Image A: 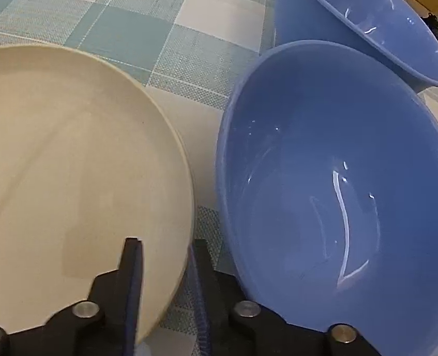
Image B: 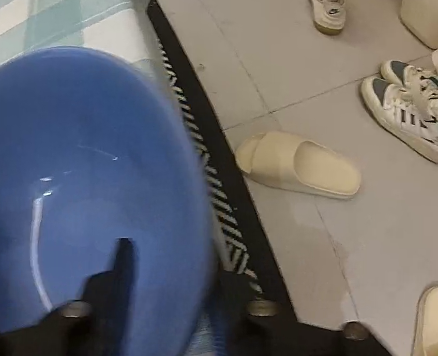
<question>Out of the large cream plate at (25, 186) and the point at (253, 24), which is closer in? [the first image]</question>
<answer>The large cream plate at (25, 186)</answer>
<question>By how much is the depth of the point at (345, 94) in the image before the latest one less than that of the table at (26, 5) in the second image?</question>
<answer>14.7 centimeters</answer>
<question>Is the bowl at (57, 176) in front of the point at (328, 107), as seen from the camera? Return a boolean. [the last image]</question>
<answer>True</answer>
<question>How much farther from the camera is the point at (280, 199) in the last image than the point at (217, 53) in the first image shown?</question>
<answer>47.5 centimeters</answer>
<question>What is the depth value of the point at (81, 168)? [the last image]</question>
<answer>Roughly 16.7 centimeters</answer>
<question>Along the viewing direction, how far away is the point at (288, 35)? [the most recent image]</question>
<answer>Roughly 89.4 centimeters</answer>
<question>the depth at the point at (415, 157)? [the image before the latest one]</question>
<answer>Roughly 19.4 centimeters</answer>
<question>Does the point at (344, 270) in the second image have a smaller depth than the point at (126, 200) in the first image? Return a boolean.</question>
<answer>False</answer>
